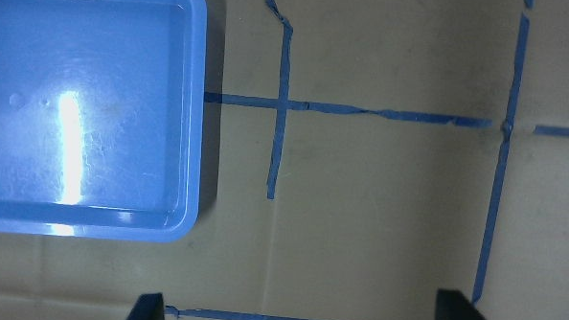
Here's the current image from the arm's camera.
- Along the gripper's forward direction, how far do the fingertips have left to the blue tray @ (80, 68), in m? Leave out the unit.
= 0.312
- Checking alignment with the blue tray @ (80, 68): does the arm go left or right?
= left
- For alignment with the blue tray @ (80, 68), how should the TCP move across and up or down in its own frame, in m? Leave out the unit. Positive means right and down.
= [-0.202, -0.099]
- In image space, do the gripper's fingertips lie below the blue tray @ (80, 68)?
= yes
